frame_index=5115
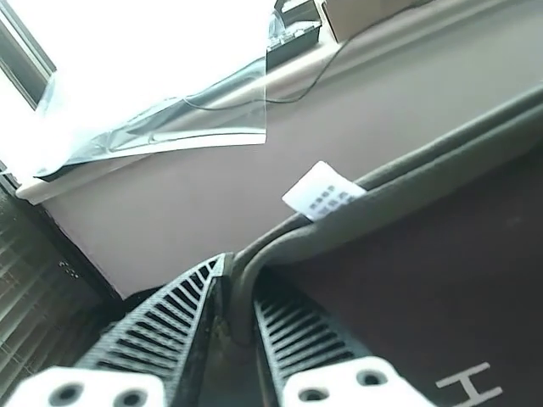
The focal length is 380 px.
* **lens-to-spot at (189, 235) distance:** 0.946 m
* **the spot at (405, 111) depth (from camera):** 0.751 m
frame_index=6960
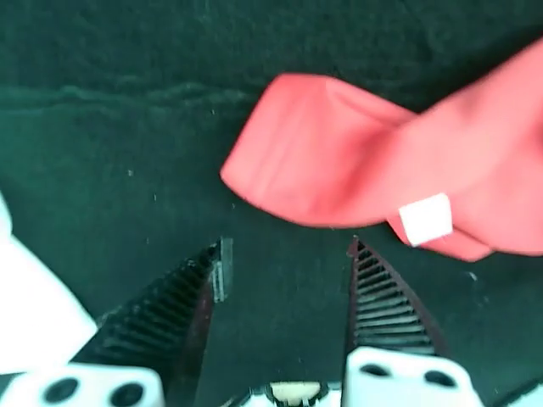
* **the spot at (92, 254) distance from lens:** 0.200 m
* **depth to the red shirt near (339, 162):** 0.170 m
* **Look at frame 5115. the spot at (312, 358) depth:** 0.086 m
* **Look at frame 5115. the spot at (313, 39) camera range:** 0.711 m
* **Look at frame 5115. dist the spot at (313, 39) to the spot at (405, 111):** 0.225 m
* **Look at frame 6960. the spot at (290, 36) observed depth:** 0.162 m
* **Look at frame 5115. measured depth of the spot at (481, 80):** 0.714 m
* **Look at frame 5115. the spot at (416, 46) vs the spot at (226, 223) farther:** the spot at (226, 223)
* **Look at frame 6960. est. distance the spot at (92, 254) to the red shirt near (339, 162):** 0.135 m
